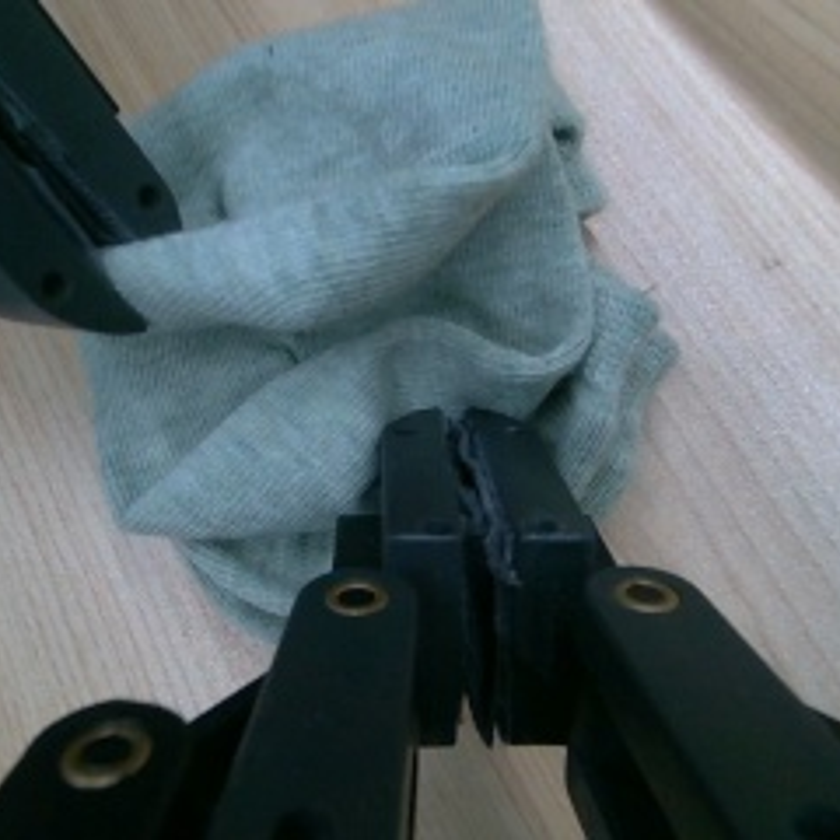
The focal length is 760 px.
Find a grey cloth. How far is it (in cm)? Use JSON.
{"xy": [376, 288], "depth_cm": 8.6}
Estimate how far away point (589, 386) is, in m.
0.095
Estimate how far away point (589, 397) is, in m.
0.095
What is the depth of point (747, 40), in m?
0.129
